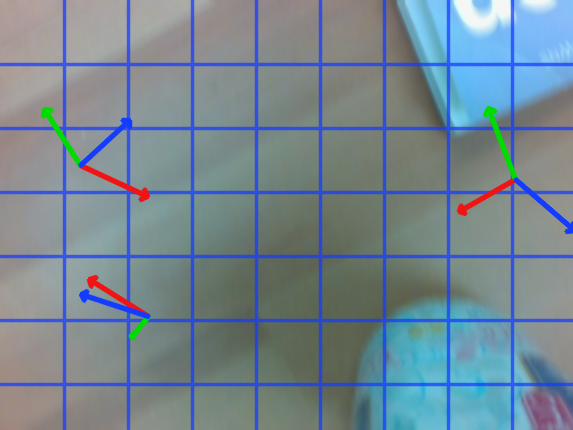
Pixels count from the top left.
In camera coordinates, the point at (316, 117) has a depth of 0.220 m.
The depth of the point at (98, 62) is 0.217 m.
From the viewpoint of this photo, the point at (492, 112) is 0.210 m away.
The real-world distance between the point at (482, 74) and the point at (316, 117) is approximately 0.050 m.
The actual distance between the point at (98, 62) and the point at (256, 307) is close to 0.090 m.
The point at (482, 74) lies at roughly 0.208 m from the camera.
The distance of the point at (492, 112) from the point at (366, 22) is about 0.047 m.
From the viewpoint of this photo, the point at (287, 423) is 0.227 m away.
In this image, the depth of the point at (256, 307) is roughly 0.224 m.
